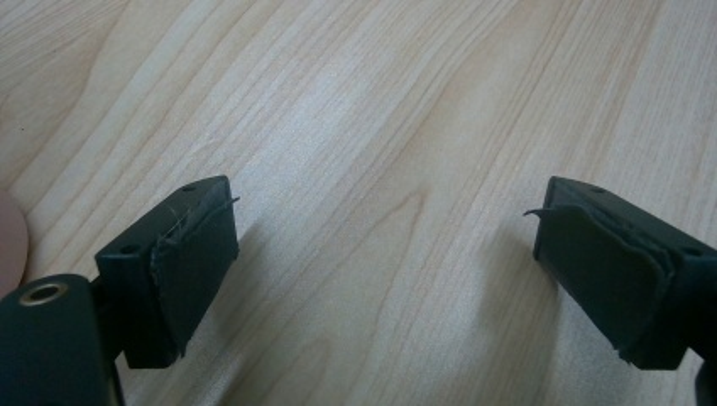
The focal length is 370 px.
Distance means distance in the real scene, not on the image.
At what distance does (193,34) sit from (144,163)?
55mm

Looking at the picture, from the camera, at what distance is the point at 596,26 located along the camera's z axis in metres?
0.14

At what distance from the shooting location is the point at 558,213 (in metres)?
0.08

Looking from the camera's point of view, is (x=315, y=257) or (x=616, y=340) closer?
(x=616, y=340)

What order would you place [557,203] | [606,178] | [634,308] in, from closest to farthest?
[634,308] < [557,203] < [606,178]

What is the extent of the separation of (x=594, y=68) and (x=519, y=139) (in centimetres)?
4.5

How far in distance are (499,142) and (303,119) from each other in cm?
6.3

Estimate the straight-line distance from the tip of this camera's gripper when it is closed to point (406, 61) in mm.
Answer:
60

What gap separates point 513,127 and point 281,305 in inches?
3.51

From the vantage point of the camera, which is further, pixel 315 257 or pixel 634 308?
pixel 315 257

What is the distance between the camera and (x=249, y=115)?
4.68 inches

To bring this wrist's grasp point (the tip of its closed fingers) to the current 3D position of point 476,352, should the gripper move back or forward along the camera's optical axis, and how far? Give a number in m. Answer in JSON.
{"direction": "back", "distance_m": 0.024}

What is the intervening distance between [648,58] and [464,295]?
11.4 centimetres

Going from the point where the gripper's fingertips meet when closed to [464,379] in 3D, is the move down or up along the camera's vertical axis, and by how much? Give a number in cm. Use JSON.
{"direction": "down", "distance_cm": 3.5}

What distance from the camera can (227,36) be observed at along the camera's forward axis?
0.439 ft

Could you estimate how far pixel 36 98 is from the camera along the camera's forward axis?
0.12 meters

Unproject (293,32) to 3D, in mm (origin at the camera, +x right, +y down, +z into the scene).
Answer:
(-24, -63, 135)

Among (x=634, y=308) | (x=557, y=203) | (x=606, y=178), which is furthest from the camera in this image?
(x=606, y=178)

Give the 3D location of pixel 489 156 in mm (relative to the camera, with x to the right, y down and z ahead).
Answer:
(40, -14, 113)

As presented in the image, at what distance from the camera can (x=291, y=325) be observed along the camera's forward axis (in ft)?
0.30

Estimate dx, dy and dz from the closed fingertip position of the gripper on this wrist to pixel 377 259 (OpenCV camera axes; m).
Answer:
(-0.004, 0.008, -0.014)

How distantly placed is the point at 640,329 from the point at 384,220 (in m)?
0.06

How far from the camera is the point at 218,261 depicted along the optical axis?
0.08 m

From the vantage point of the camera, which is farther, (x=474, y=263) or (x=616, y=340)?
(x=474, y=263)

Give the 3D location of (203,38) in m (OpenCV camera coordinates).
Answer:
(-0.057, -0.061, 0.134)

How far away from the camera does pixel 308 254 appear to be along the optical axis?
100 millimetres

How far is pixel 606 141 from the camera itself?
11.6 centimetres
